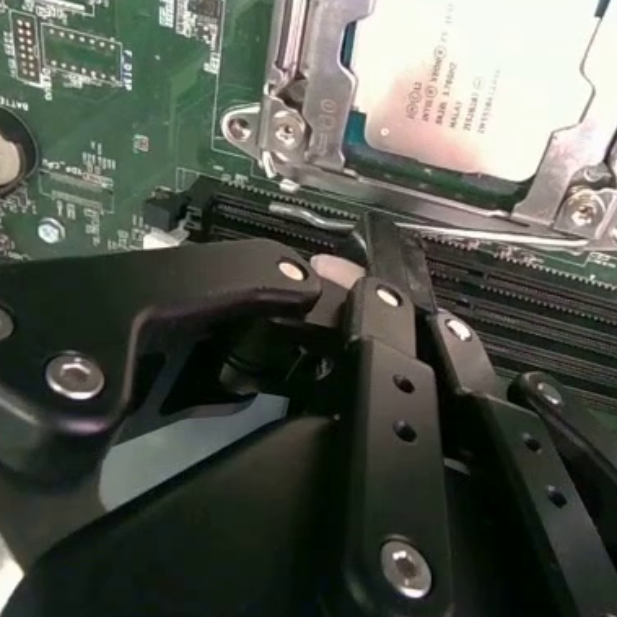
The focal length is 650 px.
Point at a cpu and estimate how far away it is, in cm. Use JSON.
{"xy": [498, 64], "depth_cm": 12.9}
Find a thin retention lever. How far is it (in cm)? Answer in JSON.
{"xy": [472, 233], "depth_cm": 16.1}
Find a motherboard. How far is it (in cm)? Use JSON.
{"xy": [65, 46], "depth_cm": 15.4}
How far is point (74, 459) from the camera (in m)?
0.068
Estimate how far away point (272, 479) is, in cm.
7.6
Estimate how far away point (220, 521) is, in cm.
6.7
